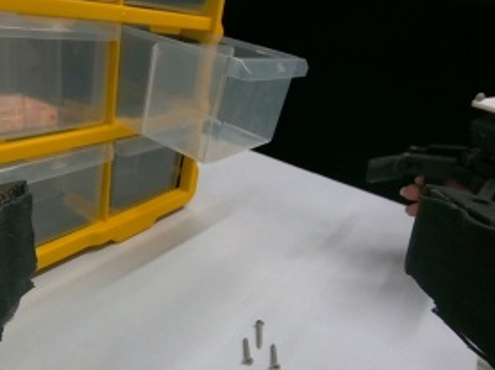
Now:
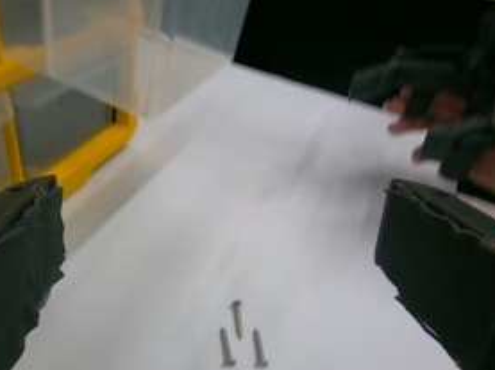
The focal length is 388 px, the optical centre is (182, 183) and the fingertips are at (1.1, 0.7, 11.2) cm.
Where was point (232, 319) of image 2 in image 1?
[254, 333]
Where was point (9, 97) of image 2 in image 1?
[112, 147]
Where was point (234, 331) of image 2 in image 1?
[255, 342]
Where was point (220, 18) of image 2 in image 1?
[261, 106]
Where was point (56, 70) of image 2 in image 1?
[147, 131]
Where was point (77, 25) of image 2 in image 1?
[164, 110]
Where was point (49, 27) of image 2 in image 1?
[148, 102]
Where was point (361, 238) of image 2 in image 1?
[380, 296]
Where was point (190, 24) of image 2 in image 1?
[237, 105]
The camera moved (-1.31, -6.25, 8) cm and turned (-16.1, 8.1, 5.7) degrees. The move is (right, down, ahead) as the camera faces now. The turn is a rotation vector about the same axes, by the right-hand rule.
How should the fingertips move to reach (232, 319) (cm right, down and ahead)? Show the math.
Match in image 1: (254, 333)
Lens distortion: small
Without the rotation = (254, 333) rotated by (16.1, -8.1, -5.7) degrees = (204, 211)
Parallax in y = 211 − 319 = -108 px
Pixels from centre = 211 − 183 = 28 px
Depth = (focal length × move down − pixels from centre × move ahead) ÷ parallax = (388 × (-6.25) − 28 × 8) ÷ (-108) = (-2425 − 224) ÷ (-108) = -2649 ÷ (-108) = 24.5 cm
Right of the camera = (x − centre x) × depth ÷ focal length = (232 − 182) × 24.5 ÷ 388 = 3.2 cm
Down from the camera = (y − centre y) × depth ÷ focal length = (319 − 183) × 24.5 ÷ 388 = 8.6 cm
From the fingertips = (right, down, depth) − fingertips = (3.2, 8.6, 24.5) − (1.1, 0.7, 11.2) = (2.1, 7.9, 13.3) cm
Between the fingers? no
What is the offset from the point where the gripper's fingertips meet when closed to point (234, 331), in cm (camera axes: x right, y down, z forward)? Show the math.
Match in image 1: (255, 342)
Lens distortion: small
Without the rotation = (255, 342) rotated by (16.1, -8.1, -5.7) degrees = (205, 219)
Parallax in y = 219 − 331 = -112 px
Pixels from centre = 219 − 183 = 36 px
Depth = (focal length × move down − pixels from centre × move ahead) ÷ parallax = (388 × (-6.25) − 36 × 8) ÷ (-112) = (-2425 − 288) ÷ (-112) = -2713 ÷ (-112) = 24.2 cm
Right of the camera = (x − centre x) × depth ÷ focal length = (234 − 182) × 24.2 ÷ 388 = 3.2 cm
Down from the camera = (y − centre y) × depth ÷ focal length = (331 − 183) × 24.2 ÷ 388 = 9.2 cm
From the fingertips = (right, down, depth) − fingertips = (3.2, 9.2, 24.2) − (1.1, 0.7, 11.2) = (2.1, 8.5, 13.0) cm
Between the fingers? no
